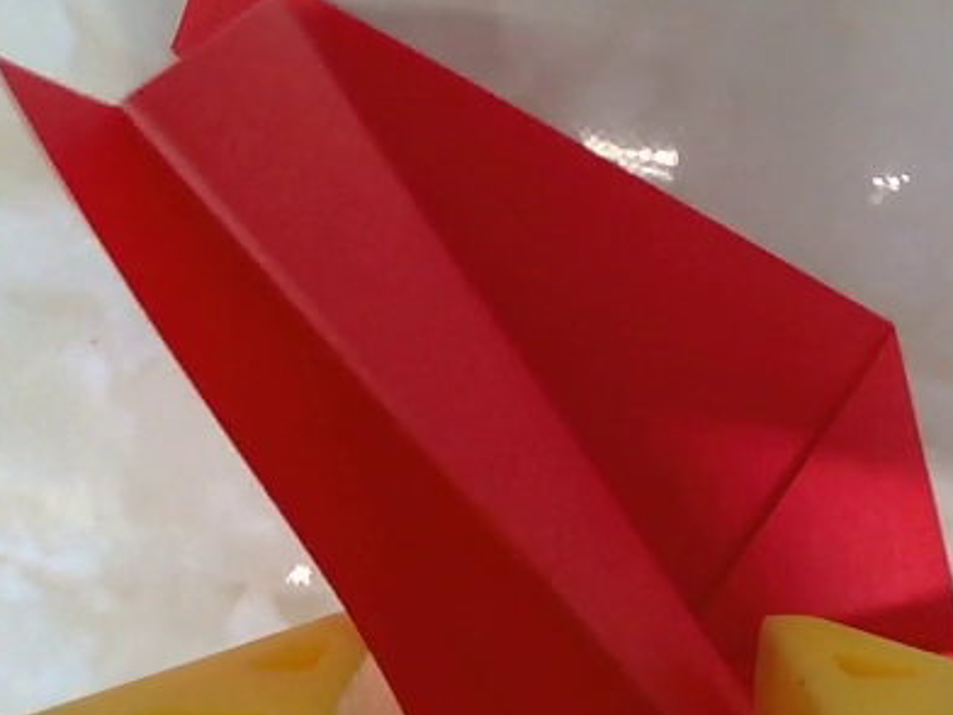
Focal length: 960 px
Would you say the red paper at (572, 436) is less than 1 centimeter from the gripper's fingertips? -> No
